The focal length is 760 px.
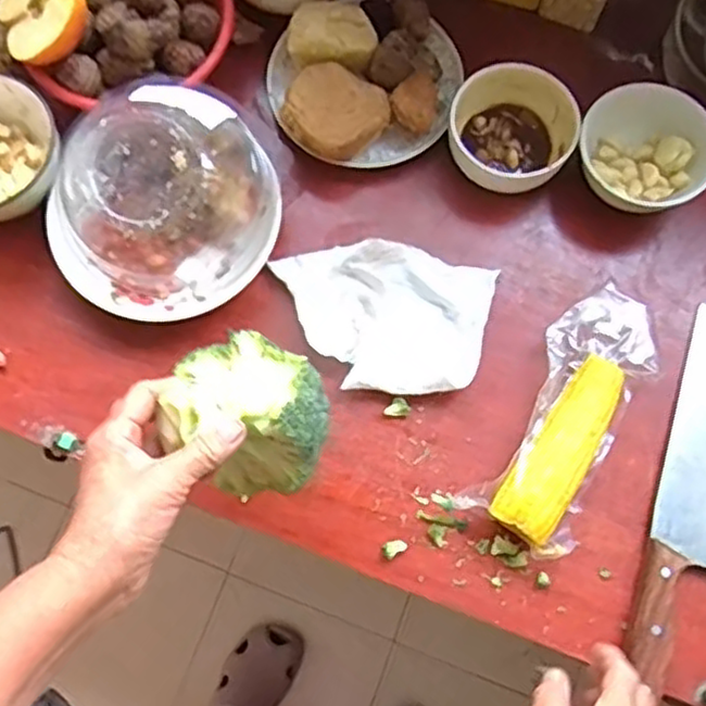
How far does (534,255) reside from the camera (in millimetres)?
638

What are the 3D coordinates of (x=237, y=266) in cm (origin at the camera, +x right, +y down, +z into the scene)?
(-9.4, -7.0, 61.4)

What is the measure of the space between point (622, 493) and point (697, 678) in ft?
0.46

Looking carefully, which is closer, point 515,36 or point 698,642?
point 698,642

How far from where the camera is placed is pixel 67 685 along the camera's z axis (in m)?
1.17

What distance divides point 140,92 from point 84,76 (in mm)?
86

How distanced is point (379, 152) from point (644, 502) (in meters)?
0.35

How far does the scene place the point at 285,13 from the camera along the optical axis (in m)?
0.65

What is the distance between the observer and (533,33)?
703 mm

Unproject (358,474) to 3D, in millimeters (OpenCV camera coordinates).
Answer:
(5, 95, 595)

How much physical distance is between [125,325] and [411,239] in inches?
9.69

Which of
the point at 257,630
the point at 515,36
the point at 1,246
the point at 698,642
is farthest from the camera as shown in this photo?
the point at 257,630

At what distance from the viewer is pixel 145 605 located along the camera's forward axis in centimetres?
122.4

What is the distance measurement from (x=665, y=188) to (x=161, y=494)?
47.1 centimetres

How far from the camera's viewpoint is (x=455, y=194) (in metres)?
0.66

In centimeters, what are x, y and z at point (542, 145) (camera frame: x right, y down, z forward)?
(16.3, -17.9, 65.1)

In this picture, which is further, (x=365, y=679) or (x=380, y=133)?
(x=365, y=679)

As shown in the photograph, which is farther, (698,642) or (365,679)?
(365,679)

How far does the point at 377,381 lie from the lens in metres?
0.60

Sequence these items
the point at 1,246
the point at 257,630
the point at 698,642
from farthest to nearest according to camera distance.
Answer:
the point at 257,630 > the point at 1,246 > the point at 698,642

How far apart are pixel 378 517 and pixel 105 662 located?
2.685 feet

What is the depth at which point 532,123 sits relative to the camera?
65.4 cm

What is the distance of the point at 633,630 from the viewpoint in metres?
0.55
